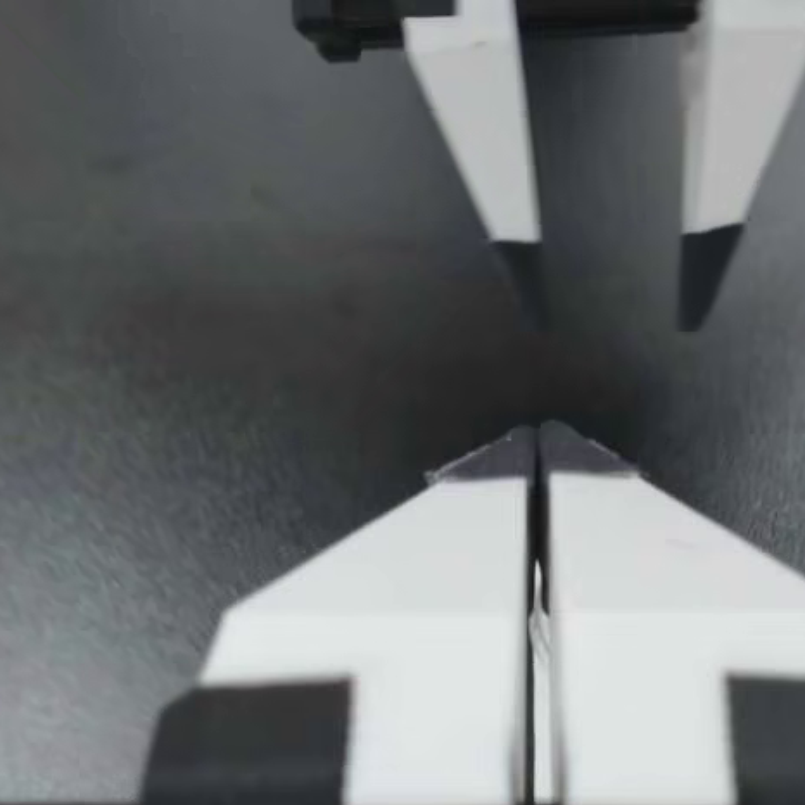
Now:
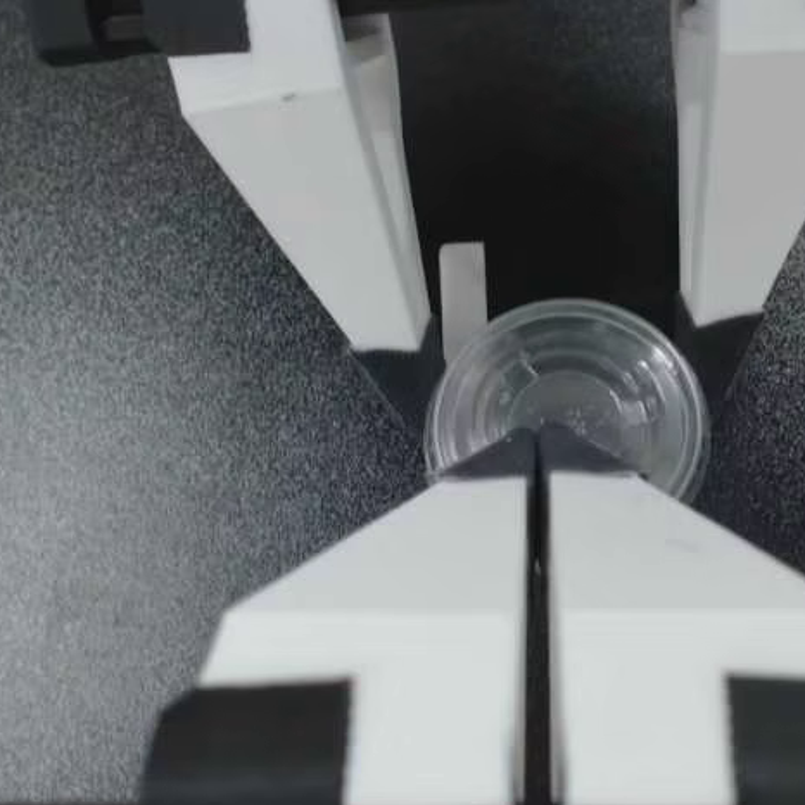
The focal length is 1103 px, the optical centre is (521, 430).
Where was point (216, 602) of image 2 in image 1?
hidden
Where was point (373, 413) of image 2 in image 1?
hidden
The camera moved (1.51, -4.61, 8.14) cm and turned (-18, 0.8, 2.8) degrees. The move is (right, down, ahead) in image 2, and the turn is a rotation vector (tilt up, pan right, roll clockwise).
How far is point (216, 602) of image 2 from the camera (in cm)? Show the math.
Match in image 1: hidden, so can't triangulate
Depth ≈ 20.3 cm
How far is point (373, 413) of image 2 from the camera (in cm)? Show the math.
Match in image 1: hidden, so can't triangulate
Depth ≈ 21.1 cm
